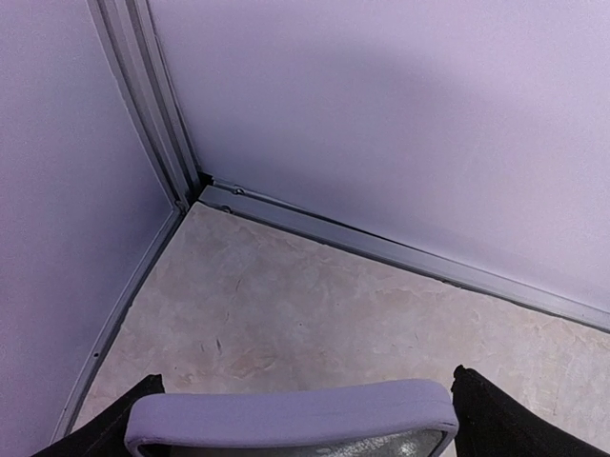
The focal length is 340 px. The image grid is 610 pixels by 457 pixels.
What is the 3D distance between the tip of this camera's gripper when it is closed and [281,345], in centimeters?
16.4

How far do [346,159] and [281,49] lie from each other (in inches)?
3.93

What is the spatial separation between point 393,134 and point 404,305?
139 millimetres

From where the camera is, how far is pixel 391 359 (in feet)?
0.806

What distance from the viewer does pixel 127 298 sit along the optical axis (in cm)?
30.2

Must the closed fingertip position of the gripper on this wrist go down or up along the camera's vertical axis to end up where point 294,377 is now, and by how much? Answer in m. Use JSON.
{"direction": "down", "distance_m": 0.062}

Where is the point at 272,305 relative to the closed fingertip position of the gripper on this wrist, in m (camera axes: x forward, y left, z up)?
(0.175, 0.029, -0.011)

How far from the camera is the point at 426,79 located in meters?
0.178

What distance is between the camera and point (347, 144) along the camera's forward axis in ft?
0.809

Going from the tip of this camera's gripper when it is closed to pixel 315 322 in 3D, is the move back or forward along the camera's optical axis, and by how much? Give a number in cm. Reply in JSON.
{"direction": "forward", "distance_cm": 16.8}

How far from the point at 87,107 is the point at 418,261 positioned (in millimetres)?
313

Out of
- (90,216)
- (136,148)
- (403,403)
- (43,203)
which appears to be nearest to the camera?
(403,403)

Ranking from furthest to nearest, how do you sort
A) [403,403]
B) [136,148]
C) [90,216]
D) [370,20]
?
[136,148] → [90,216] → [370,20] → [403,403]

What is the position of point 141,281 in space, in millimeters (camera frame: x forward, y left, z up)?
(312, 167, -53)

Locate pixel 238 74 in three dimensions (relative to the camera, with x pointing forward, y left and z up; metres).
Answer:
(0.227, 0.049, 0.113)

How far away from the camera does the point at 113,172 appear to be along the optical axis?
0.841 feet

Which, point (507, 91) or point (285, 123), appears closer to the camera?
point (507, 91)

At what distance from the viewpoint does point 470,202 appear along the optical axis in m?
0.243

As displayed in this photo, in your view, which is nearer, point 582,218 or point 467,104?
point 467,104

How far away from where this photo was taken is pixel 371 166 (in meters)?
0.256

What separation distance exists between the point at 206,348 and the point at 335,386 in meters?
0.105

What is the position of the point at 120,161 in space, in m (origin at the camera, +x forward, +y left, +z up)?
(0.260, 0.162, 0.059)

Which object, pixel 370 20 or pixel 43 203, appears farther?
pixel 43 203

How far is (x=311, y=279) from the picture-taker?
0.282 m

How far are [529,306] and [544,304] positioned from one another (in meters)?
0.022

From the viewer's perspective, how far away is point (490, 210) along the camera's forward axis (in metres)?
0.240

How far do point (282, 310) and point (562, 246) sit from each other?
0.816ft
